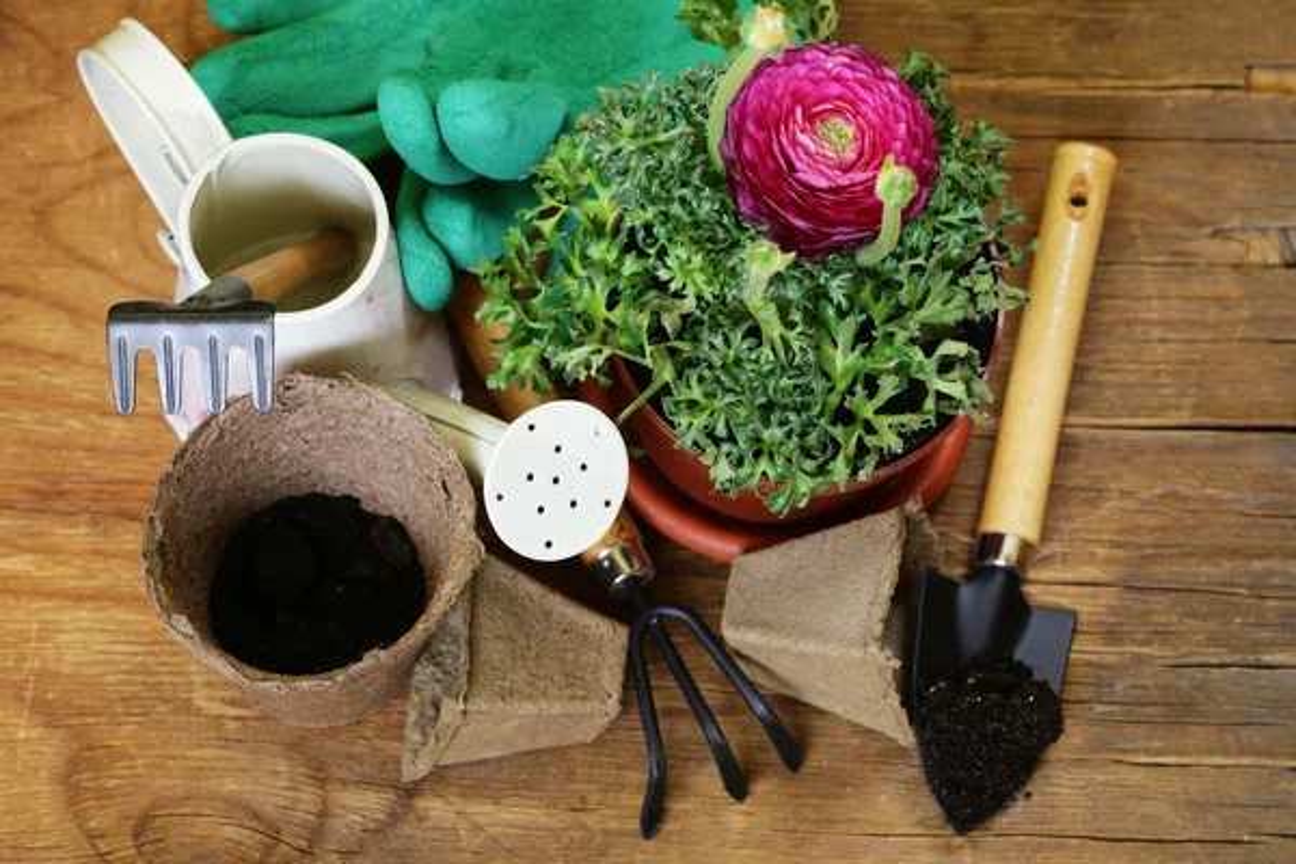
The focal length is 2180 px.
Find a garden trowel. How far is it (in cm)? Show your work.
Position in the image: (1024, 450)
Edge pixels: (921, 748), (1089, 147)
Apparent size = √((1089 - 921)² + (748 - 147)²) = 624 px
Real size ≈ 18.4 cm
Distance = focal length × real size / apparent size = 2180 × 18.4 / 624 = 64.3 cm
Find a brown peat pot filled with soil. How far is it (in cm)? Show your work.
Position in the image: (312, 493)
Edge pixels: (243, 687), (385, 394)
Apparent size = √((385 - 243)² + (687 - 394)²) = 326 px
Real size ≈ 9.0 cm
Distance = focal length × real size / apparent size = 2180 × 9.0 / 326 = 60.2 cm
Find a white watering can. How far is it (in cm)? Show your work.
Position in the image: (264, 221)
Edge pixels: (91, 48), (454, 398)
Apparent size = √((454 - 91)² + (398 - 48)²) = 504 px
Real size ≈ 14.0 cm
Distance = focal length × real size / apparent size = 2180 × 14.0 / 504 = 60.6 cm
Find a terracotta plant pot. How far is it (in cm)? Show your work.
Position in the image: (750, 500)
Edge pixels: (646, 452), (962, 430)
Apparent size = √((962 - 646)² + (452 - 430)²) = 317 px
Real size ≈ 9.0 cm
Distance = focal length × real size / apparent size = 2180 × 9.0 / 317 = 61.9 cm
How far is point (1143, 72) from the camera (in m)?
0.694
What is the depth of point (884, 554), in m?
0.594
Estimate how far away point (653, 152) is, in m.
0.541
